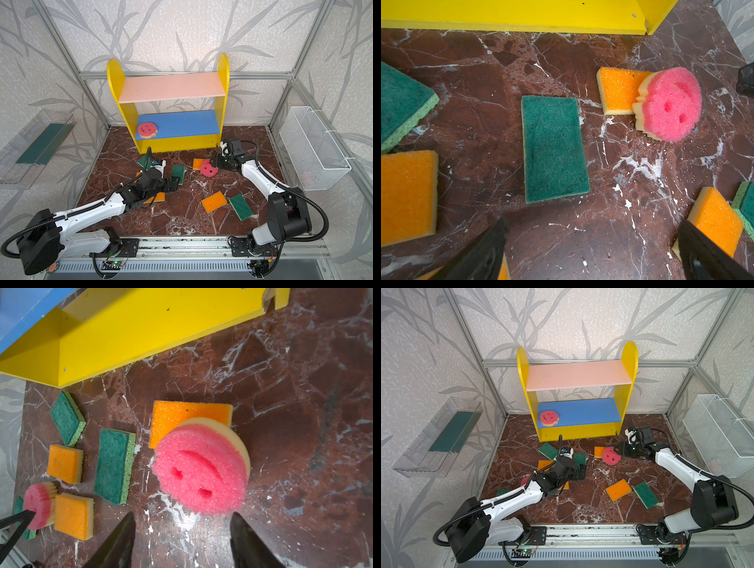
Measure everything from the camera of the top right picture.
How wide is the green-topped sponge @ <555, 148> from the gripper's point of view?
7.0 centimeters
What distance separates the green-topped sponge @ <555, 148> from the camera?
21.1 centimeters
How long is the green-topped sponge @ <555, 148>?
11.4 centimeters
